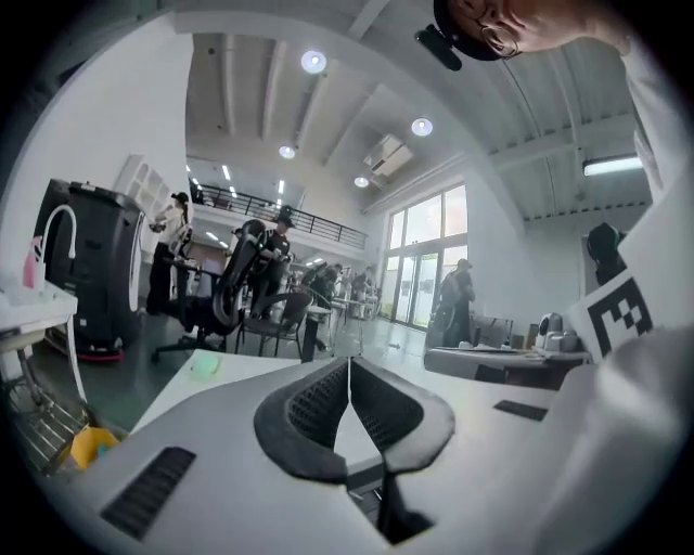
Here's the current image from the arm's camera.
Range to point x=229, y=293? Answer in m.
The camera is 0.97m from point x=229, y=293.
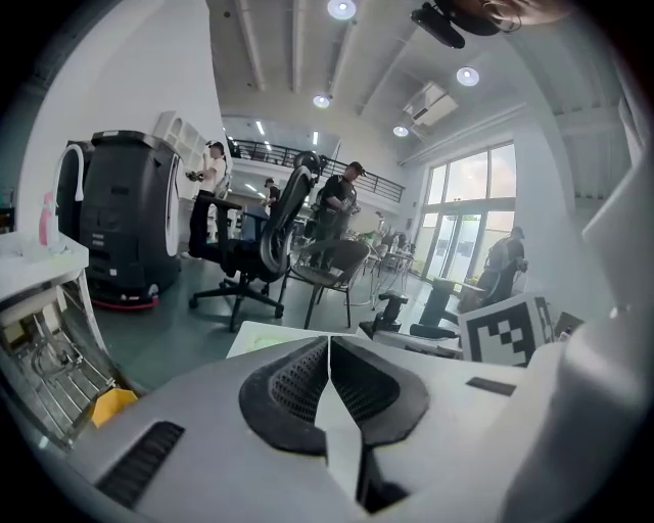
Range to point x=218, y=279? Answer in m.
The camera is 1.32m from point x=218, y=279.
